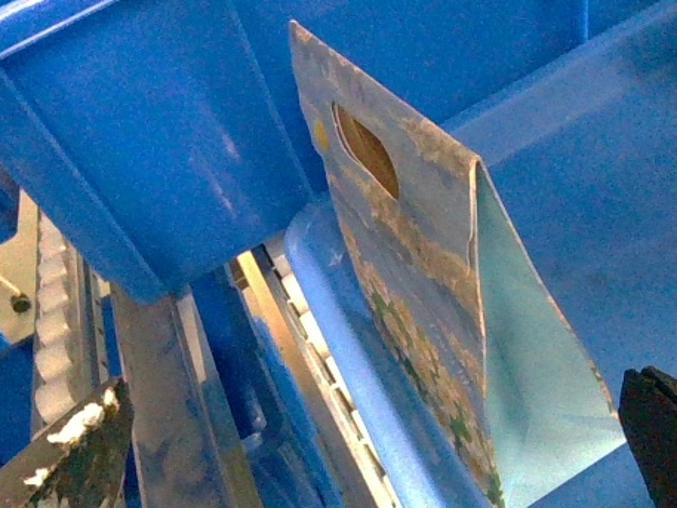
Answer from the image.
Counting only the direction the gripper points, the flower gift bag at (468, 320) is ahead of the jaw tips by 4.8 cm.
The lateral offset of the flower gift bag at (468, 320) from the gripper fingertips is 2.6 cm to the right.
